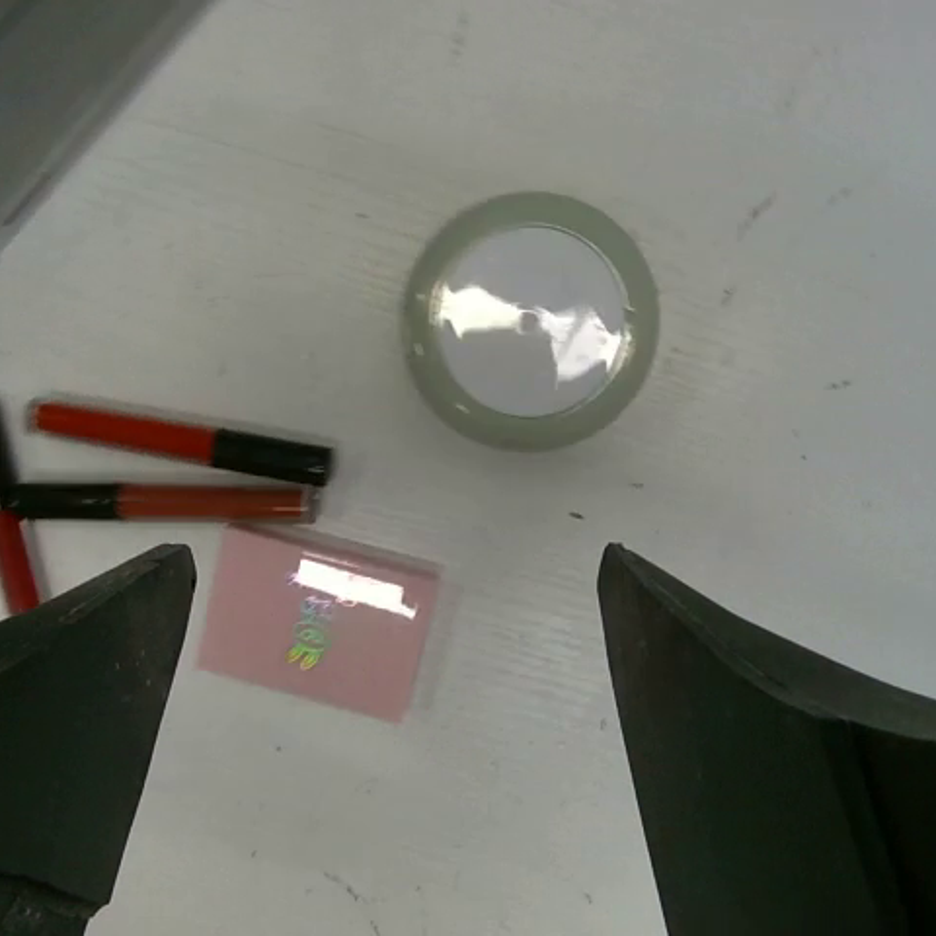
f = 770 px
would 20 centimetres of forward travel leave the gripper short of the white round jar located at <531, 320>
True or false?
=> false
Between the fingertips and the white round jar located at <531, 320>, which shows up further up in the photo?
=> the white round jar located at <531, 320>
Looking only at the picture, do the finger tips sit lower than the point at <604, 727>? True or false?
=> false
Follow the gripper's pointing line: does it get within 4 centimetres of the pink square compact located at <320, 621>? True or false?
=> false
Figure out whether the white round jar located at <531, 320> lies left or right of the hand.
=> right
